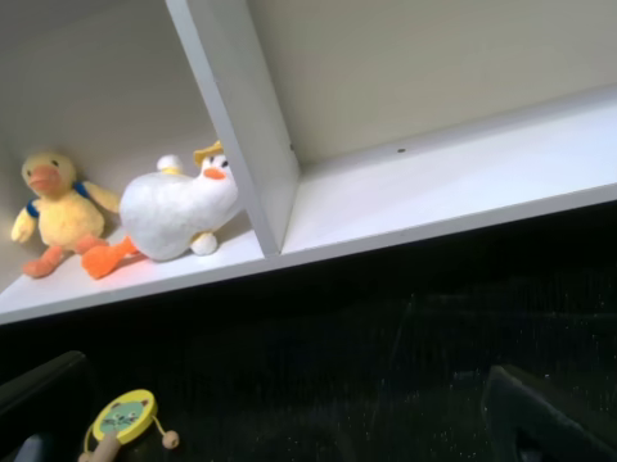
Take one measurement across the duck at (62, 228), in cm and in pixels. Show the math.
Physical size: about 12.1 cm
Opposite edges: (56, 266), (74, 165)
Size in the image = sqrt((74 - 56)^2 + (266 - 165)^2) = 103 px
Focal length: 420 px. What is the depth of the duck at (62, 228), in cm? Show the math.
Distance = focal length * physical size / size in the image = 420 * 12.1 / 103 = 49.3 cm
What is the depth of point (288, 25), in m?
0.434
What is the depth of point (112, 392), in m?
0.373
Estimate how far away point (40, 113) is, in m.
0.479
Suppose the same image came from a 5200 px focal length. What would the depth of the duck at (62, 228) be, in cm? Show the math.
Distance = focal length * physical size / size in the image = 5200 * 12.1 / 103 = 610.9 cm
